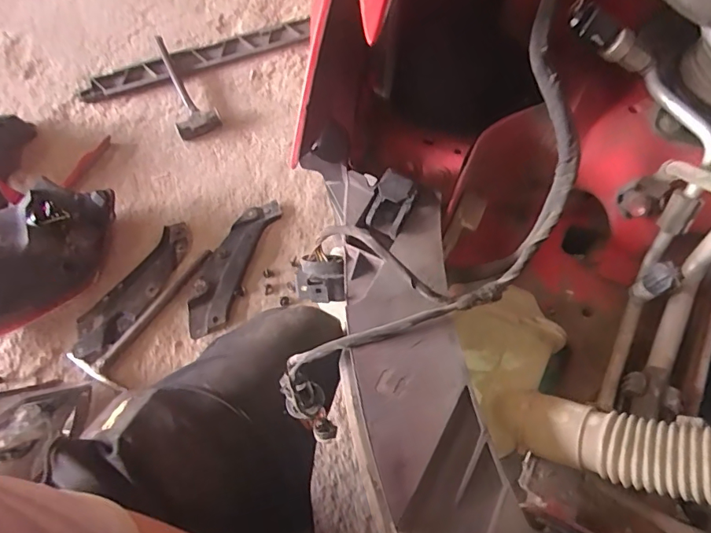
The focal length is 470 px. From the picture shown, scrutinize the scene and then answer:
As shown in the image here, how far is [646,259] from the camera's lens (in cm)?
38.4

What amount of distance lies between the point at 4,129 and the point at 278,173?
64.9 centimetres

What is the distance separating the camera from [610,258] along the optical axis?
15.80 inches

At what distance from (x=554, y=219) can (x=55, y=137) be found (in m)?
1.233

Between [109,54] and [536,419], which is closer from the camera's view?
[536,419]

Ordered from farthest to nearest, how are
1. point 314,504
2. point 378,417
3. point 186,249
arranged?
point 186,249 → point 314,504 → point 378,417

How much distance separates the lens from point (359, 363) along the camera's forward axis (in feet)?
1.011

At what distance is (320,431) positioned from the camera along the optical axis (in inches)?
17.16

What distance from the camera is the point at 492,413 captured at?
1.065 feet

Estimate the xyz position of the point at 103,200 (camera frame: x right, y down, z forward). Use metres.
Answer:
(-0.528, -0.139, 0.982)

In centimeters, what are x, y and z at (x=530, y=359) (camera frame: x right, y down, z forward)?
(12.7, 6.8, 34.1)

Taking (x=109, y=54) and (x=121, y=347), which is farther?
(x=109, y=54)

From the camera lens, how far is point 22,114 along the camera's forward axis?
1214mm

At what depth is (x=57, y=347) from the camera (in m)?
0.924

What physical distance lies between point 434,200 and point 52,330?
903mm

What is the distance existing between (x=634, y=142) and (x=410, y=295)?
0.212 m

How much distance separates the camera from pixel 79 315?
0.975 meters

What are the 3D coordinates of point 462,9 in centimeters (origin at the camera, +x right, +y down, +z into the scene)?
(8.5, -20.2, 37.0)

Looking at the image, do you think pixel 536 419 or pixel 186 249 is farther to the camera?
pixel 186 249

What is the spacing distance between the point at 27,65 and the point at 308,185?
0.901 metres

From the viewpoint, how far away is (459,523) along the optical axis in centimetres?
27.0

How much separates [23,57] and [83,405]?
1044mm

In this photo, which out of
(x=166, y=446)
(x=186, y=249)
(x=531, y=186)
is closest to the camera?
(x=531, y=186)
